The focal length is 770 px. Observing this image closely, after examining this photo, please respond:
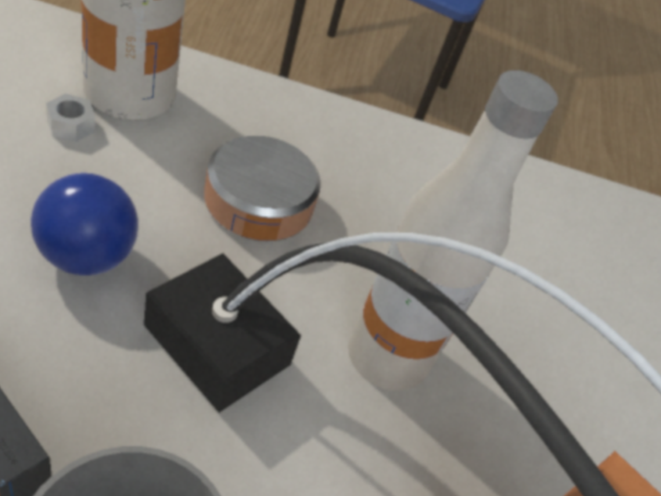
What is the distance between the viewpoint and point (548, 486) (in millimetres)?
493

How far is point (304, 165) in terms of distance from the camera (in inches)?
23.07

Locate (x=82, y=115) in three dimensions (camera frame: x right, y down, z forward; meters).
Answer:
(-0.188, -0.100, 0.591)

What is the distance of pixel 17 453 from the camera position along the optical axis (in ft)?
1.280

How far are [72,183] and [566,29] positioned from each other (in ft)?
8.519

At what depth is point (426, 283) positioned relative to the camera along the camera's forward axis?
0.364 meters

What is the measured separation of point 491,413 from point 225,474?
0.187m

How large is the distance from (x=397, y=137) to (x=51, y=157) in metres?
0.291

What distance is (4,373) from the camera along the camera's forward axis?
1.508ft

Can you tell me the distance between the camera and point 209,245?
0.559m

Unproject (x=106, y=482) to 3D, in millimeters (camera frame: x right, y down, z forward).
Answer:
(-104, 109, 357)

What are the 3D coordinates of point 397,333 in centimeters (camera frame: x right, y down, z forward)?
(4.1, 5.2, 47.0)

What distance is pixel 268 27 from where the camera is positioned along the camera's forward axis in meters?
2.334

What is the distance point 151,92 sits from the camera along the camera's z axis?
604mm

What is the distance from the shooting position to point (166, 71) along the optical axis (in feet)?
1.970

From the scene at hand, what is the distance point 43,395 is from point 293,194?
0.218 m
